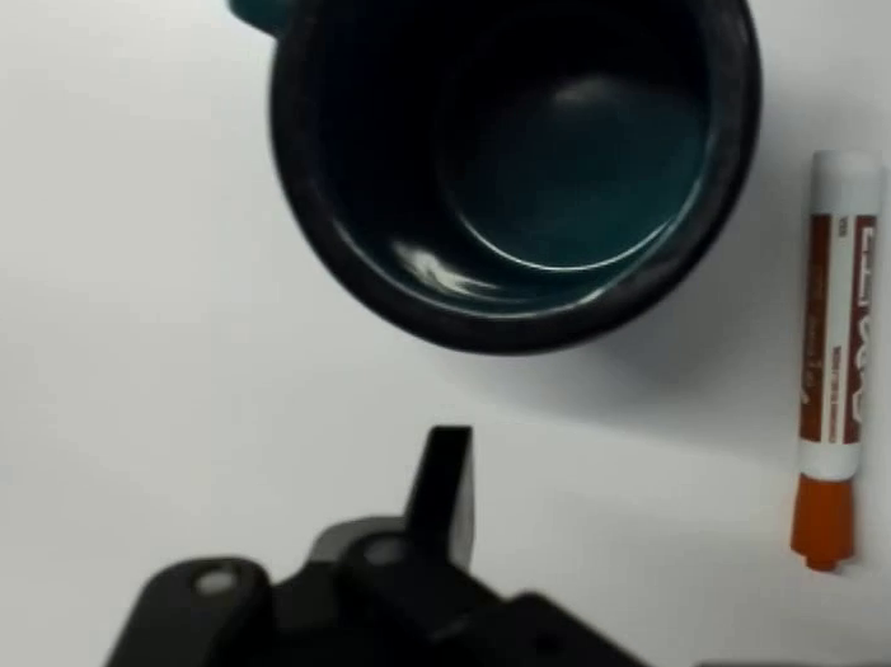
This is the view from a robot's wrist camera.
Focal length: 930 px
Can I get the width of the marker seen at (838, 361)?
~1.9 cm.
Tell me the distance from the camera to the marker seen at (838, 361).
~26.1 cm.
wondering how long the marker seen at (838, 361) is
~12.1 cm.
